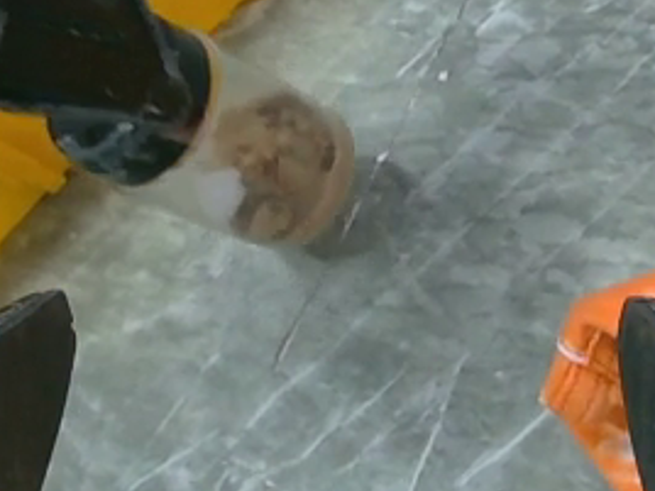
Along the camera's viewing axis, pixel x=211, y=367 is 42.9 centimetres out.
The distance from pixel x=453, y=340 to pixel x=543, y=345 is 3.7 centimetres.
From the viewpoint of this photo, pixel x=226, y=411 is 41.8 centimetres away.
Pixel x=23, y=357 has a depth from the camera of 13.3 centimetres.
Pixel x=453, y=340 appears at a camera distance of 37.7 centimetres.
